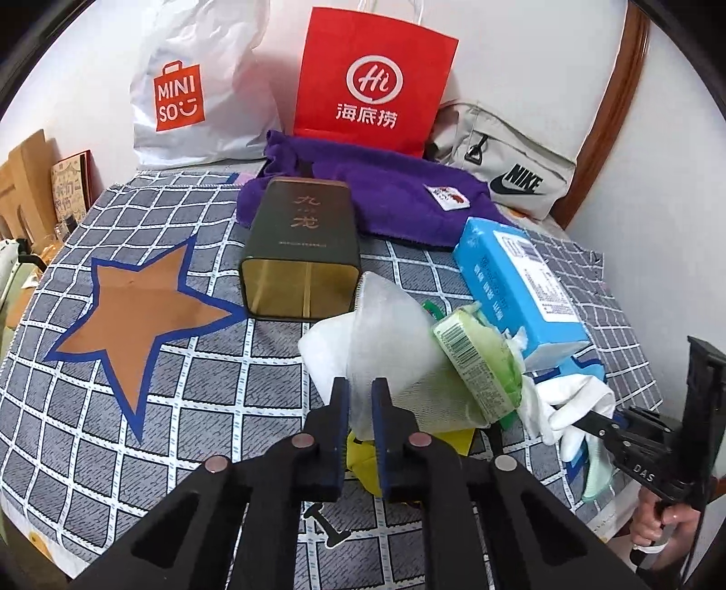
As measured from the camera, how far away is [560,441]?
184 millimetres

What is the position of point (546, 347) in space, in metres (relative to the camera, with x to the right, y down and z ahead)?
(0.148, 0.025, 0.182)

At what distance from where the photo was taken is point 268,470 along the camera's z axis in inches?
2.52

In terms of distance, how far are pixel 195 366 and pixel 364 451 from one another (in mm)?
124

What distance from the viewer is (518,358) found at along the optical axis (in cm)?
18.1

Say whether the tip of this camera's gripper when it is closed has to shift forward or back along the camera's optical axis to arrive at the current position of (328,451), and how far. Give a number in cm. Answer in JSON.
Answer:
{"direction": "back", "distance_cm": 5.3}

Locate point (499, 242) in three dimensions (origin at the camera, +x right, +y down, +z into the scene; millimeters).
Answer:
(138, -72, 243)

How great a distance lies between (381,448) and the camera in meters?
0.078

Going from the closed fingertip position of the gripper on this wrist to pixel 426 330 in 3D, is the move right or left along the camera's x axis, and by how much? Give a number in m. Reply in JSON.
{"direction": "right", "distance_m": 0.040}

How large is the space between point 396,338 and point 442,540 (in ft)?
0.372

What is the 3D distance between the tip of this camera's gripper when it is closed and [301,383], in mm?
61

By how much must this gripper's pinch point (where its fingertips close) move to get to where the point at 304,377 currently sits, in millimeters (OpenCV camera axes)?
(-36, 6, 50)

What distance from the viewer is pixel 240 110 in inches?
11.00

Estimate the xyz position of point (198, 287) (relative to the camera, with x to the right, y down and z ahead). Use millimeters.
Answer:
(-134, -24, 205)

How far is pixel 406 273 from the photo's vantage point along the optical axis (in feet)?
0.883

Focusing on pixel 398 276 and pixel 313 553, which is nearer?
pixel 313 553

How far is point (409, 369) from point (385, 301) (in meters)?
0.040

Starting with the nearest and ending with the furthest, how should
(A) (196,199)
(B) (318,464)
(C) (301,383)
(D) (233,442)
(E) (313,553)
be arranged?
1. (B) (318,464)
2. (E) (313,553)
3. (D) (233,442)
4. (C) (301,383)
5. (A) (196,199)

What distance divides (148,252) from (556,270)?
0.555 m

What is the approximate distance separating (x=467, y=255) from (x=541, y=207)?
1.232 feet

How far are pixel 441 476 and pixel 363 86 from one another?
463 mm

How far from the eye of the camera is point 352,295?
0.193 meters

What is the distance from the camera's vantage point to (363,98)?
0.333 metres

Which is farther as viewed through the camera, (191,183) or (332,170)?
(332,170)

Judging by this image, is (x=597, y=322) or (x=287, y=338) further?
(x=597, y=322)

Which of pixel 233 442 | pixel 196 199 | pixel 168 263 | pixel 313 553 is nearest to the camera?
pixel 313 553

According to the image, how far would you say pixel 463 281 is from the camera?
0.284 m
